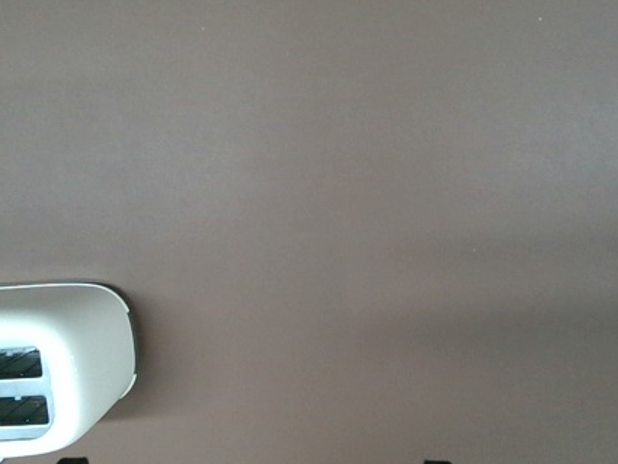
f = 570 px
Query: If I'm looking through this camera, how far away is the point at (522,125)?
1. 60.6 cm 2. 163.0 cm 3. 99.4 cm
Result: 1
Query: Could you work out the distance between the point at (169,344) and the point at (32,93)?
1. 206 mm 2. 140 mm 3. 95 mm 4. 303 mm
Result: 4
